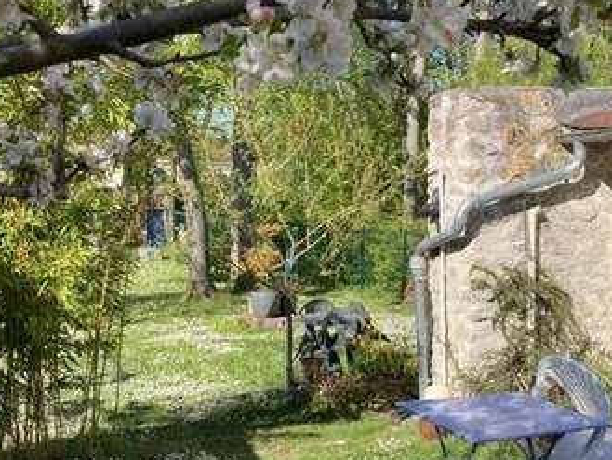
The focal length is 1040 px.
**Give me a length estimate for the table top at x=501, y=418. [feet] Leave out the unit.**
2.9

